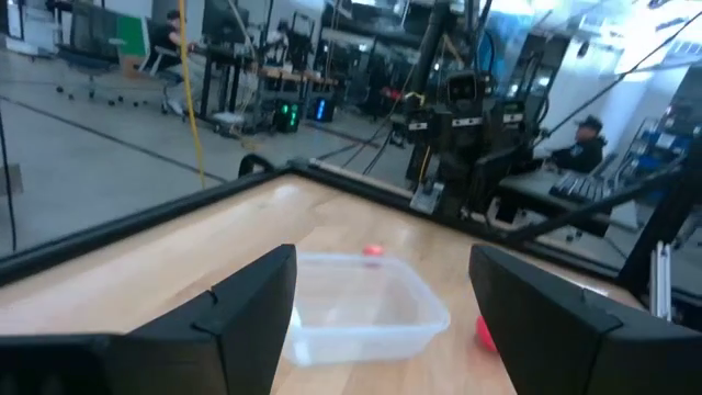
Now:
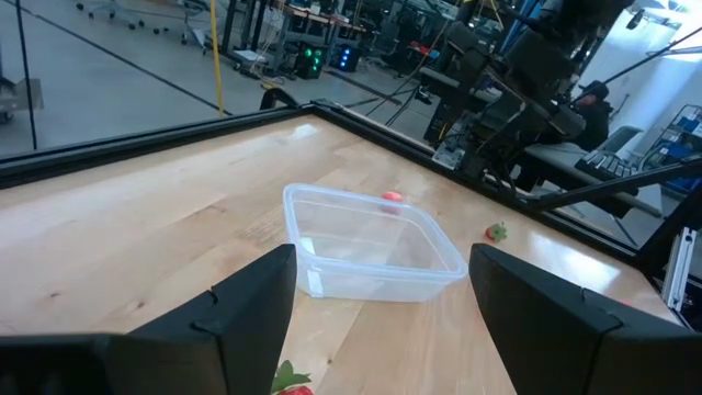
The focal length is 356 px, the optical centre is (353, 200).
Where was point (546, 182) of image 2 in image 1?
[526, 211]
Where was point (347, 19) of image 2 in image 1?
[319, 73]
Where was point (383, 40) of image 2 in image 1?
[355, 89]
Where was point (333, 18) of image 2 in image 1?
[306, 74]
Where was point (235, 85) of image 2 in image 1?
[216, 147]
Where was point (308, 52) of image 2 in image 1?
[285, 108]
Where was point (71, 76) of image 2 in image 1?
[52, 156]
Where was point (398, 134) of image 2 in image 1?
[375, 183]
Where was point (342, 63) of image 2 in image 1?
[319, 114]
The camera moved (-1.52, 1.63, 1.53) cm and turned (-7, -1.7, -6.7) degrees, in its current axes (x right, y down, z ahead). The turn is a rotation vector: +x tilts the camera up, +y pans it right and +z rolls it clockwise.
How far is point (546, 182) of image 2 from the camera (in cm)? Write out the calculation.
Same point in image 1: (526, 211)
Lens distortion: small
Without the rotation = (526, 211) rotated by (7, 1.7, 6.7) degrees = (539, 188)
Disparity in x = 539 - 546 = -7 px, too small to triangulate
Depth by eye ≈ 103.1 cm
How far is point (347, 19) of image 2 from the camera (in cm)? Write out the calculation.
Same point in image 1: (319, 73)
Lens distortion: small
Without the rotation = (319, 73) rotated by (7, 1.7, 6.7) degrees = (347, 19)
Disparity in x = 347 - 347 = 0 px, too small to triangulate
Depth by eye ≈ 392.9 cm
